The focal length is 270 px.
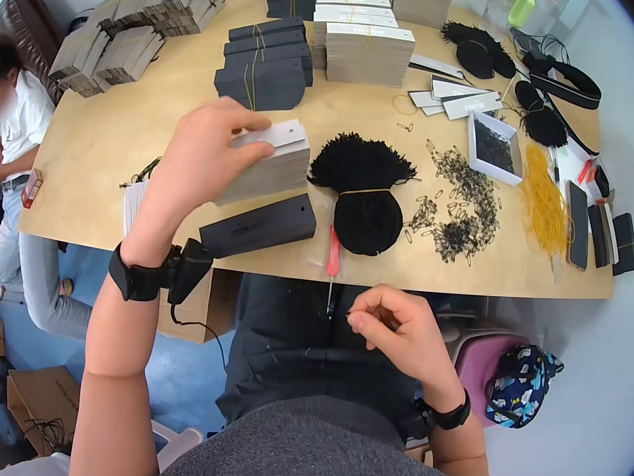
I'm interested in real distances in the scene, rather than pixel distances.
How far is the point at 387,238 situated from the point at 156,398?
1329mm

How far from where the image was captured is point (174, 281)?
22.5cm

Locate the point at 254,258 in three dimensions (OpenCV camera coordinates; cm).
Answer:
(-8.0, 2.7, 33.6)

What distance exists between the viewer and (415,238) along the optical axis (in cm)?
33.4

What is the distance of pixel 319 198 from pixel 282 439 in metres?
0.289

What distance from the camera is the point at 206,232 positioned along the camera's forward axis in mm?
267

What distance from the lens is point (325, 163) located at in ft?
1.115

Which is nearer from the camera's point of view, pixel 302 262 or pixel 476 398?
pixel 302 262

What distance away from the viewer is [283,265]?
331mm

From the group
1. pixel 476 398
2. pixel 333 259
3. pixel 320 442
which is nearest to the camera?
pixel 320 442

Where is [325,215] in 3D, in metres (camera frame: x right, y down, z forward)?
(0.011, -0.029, 0.341)

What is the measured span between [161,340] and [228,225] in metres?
1.014

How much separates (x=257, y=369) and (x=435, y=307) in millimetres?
847

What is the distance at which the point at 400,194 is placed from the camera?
0.346m

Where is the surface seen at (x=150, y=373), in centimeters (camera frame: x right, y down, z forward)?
(-77.7, 64.2, 96.3)

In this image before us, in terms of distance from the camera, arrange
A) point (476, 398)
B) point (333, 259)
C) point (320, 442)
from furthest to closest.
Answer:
1. point (476, 398)
2. point (333, 259)
3. point (320, 442)

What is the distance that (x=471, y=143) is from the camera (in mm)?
352

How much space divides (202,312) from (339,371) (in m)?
0.482

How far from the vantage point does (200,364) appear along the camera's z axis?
934 millimetres

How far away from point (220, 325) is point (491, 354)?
2.837 ft

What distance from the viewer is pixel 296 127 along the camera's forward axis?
0.263m

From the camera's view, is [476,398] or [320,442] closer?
[320,442]
